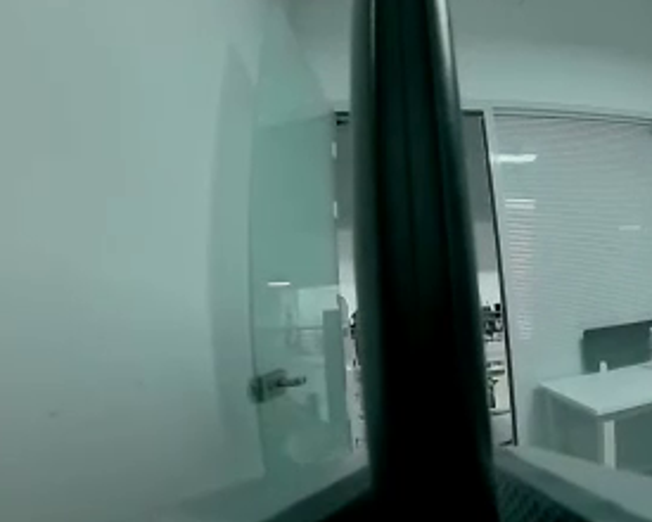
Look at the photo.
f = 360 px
### Ranking the spot at pixel <216, 452> and the spot at pixel <480, 143> by distance from the camera, which comes out farther?
spot at pixel <480, 143>

### Quick one: depth of the spot at pixel <622, 447> in m? Digits only.
1.33

### For this image, determine the depth of the spot at pixel <612, 126>. Report lengths in m. Digits only.
1.59

### In this picture, how far from the camera is the spot at pixel <335, 293> in m? Digits only.
1.73

### depth from camera for the spot at pixel <518, 368>
Report lengths in m. Digits only.
1.55

### Camera-to-spot at pixel <340, 437> range in m? Digits only.
1.49

### Determine the distance from the spot at pixel <518, 368> to the spot at pixel <480, 143>. Report lengths in m. Digits only.
1.24

